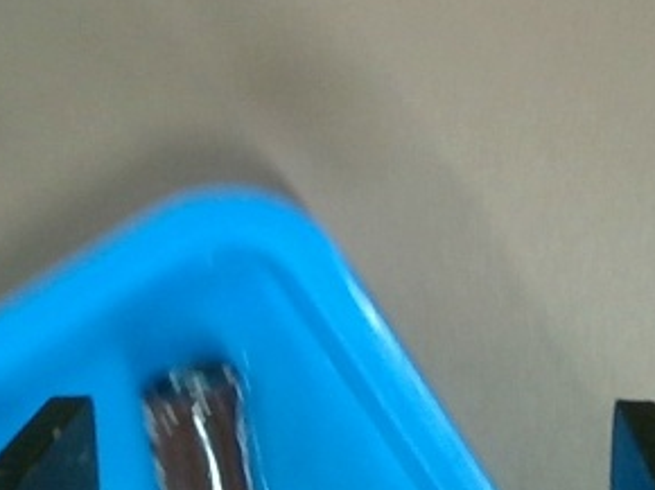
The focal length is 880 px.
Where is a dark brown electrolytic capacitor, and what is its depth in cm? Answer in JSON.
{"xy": [206, 475], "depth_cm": 24.3}
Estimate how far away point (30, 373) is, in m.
0.266
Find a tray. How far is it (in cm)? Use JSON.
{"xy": [434, 439], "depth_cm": 25.1}
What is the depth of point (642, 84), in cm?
28.2
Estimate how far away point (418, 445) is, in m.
0.252
